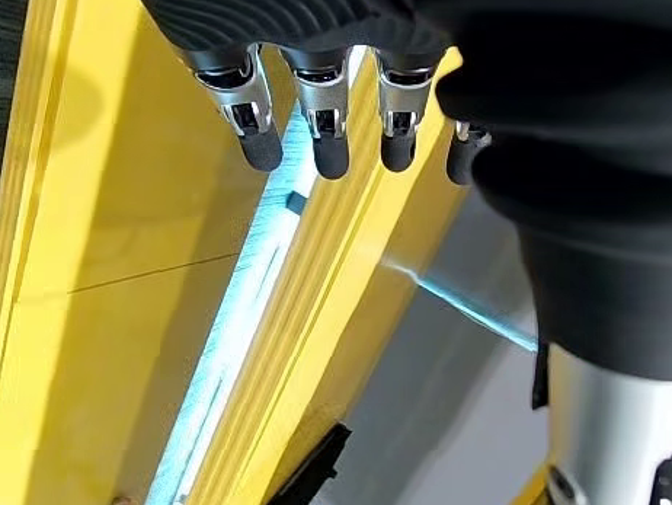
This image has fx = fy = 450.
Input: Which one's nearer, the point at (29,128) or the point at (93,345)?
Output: The point at (29,128).
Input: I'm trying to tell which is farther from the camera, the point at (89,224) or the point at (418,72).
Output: The point at (89,224).
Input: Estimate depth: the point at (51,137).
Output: Roughly 15 inches.
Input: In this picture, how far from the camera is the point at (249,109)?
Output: Roughly 6 inches.
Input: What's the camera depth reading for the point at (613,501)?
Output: Roughly 3 inches.
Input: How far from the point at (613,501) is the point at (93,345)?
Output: Roughly 24 inches.
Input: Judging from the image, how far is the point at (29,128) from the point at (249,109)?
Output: Roughly 13 inches.
